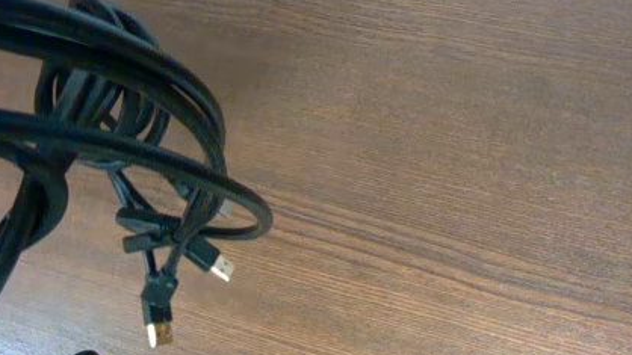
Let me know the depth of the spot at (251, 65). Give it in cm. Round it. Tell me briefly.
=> Approximately 41cm.
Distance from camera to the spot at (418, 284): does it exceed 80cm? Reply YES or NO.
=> NO
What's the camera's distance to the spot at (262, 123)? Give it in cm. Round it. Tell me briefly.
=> Close to 40cm.
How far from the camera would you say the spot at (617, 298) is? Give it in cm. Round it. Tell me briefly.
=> Maybe 31cm.
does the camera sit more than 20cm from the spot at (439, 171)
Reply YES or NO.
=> YES
